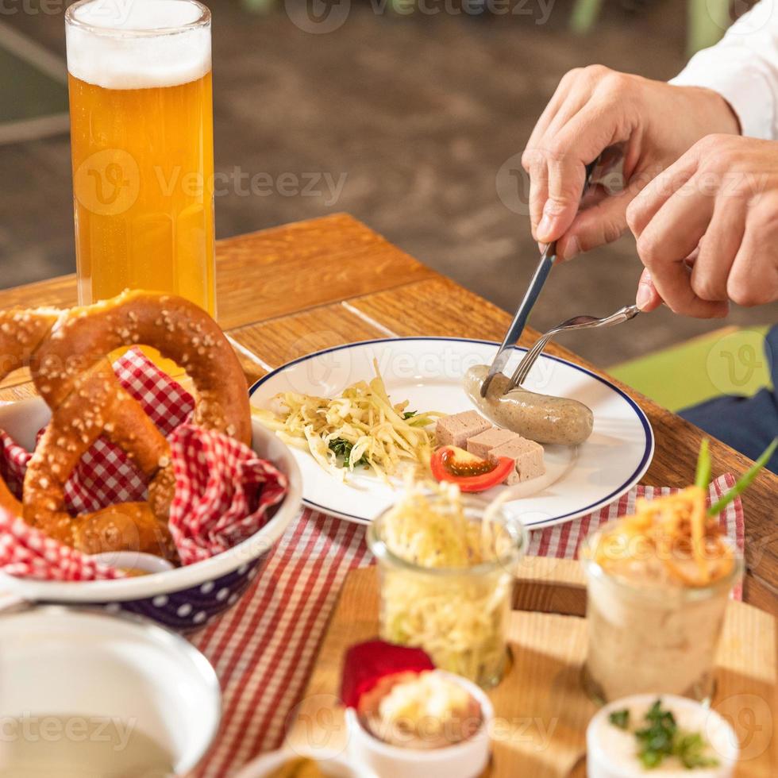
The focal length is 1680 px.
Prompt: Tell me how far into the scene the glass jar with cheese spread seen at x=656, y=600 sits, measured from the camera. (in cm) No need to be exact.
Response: 77

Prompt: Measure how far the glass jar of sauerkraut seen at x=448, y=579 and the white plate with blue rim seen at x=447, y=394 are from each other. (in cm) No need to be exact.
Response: 33

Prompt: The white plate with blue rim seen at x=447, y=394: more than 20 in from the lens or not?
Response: Yes.

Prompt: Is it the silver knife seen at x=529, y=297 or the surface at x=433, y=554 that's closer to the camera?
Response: surface at x=433, y=554

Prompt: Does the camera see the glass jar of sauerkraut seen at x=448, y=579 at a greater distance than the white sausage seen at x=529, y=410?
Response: No.

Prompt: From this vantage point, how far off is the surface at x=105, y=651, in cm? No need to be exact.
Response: 78

